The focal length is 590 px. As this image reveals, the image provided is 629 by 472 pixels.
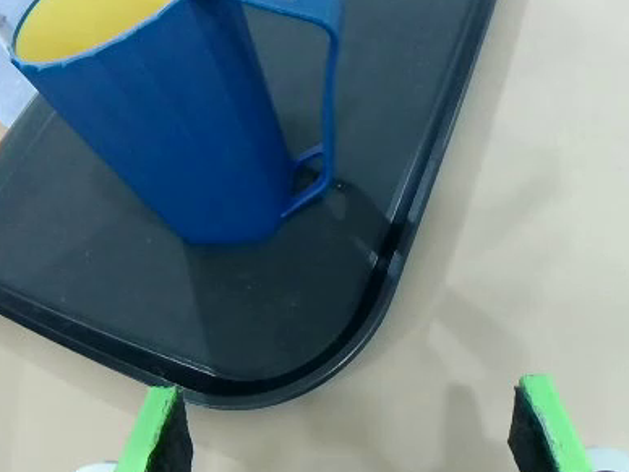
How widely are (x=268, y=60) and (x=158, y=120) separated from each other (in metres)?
0.152

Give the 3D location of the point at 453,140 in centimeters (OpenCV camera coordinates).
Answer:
(6.2, -4.3, 25.5)

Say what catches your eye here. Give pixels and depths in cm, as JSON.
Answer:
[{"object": "mug", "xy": [183, 93], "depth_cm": 17.1}, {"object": "tray", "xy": [433, 47], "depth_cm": 28.5}]

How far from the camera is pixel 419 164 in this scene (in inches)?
9.72

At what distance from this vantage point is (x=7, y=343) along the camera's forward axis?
0.263 m

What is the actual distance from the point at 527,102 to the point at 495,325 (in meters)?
0.112

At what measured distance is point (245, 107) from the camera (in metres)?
0.196

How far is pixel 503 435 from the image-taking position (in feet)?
0.602

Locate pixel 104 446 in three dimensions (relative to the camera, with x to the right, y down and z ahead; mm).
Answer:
(-87, 86, 220)

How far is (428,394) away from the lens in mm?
198

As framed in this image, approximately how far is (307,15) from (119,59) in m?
0.055

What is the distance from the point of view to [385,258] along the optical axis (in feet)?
0.743

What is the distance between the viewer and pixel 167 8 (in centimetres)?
14.7

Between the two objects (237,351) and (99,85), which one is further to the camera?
(237,351)

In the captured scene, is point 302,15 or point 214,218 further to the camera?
point 214,218

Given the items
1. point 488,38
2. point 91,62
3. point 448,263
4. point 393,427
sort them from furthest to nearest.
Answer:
1. point 488,38
2. point 448,263
3. point 393,427
4. point 91,62

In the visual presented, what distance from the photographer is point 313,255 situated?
0.782ft

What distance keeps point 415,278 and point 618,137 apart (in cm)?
11.2
